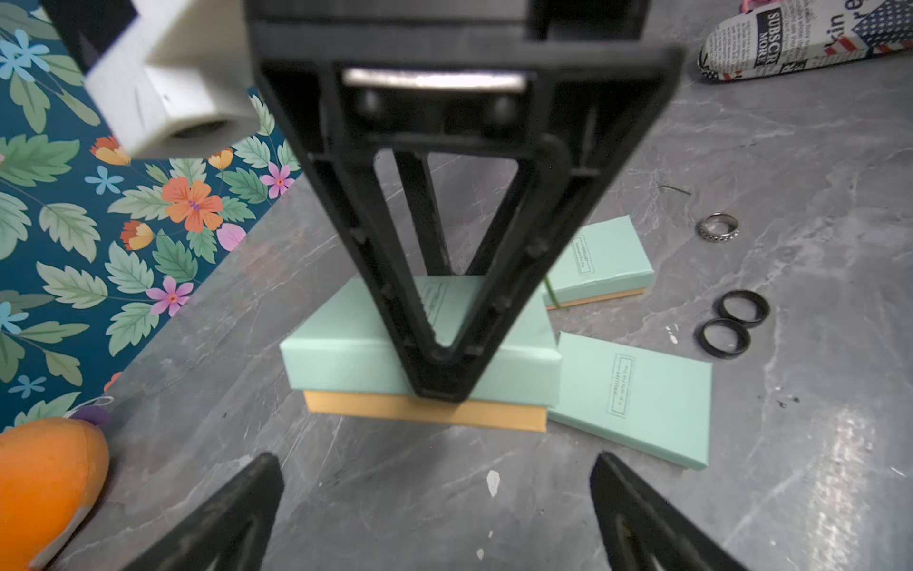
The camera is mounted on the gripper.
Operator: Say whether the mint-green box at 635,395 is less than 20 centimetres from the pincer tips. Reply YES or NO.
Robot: YES
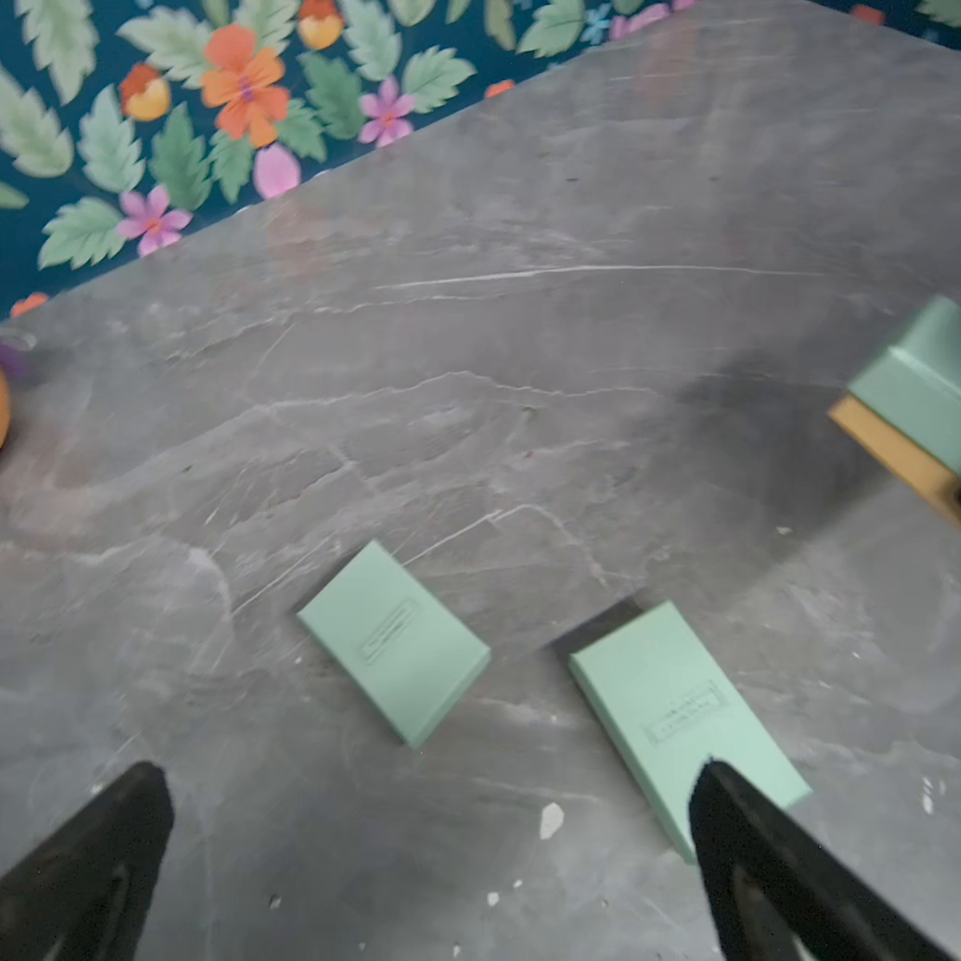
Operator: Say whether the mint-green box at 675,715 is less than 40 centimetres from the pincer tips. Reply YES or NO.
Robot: YES
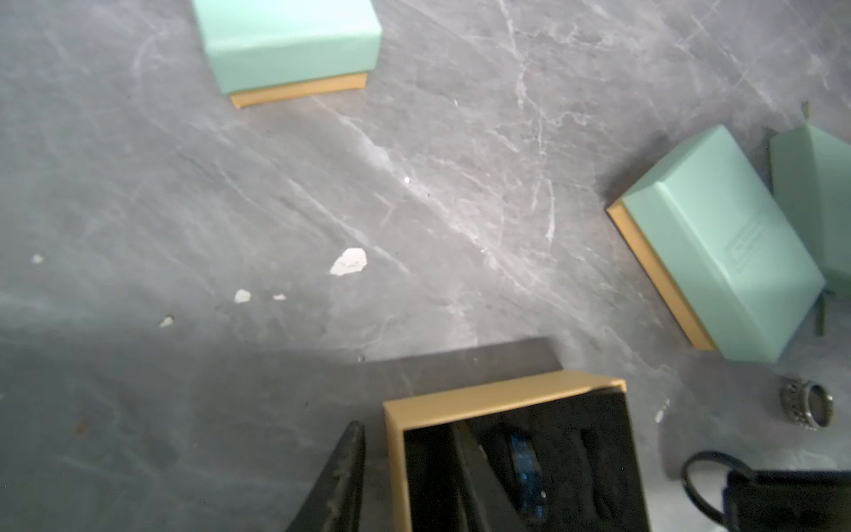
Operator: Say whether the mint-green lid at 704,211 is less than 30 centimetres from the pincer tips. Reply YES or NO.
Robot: YES
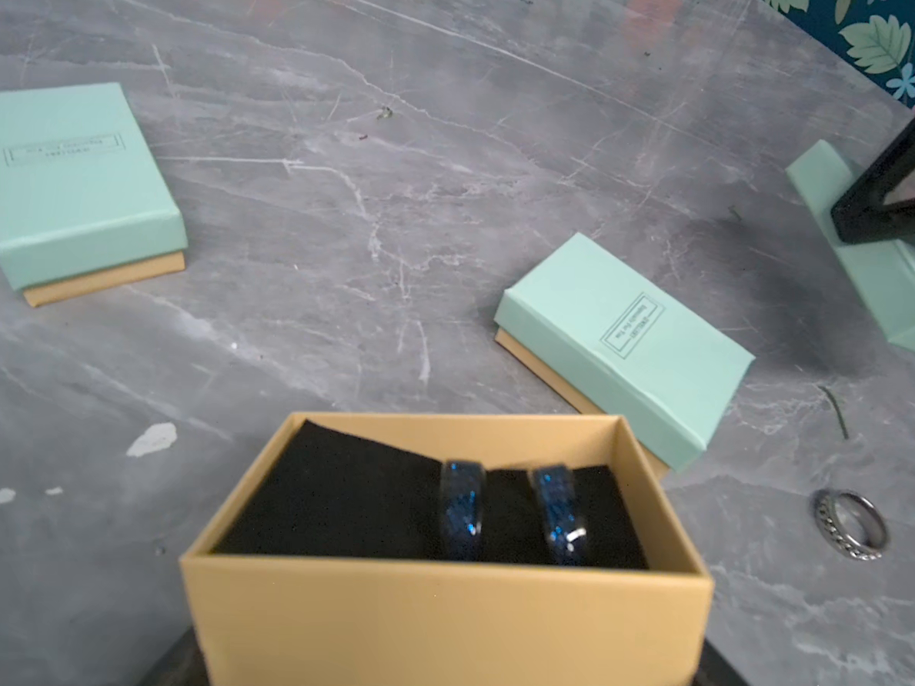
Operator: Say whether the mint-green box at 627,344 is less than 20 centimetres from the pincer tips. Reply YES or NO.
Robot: YES
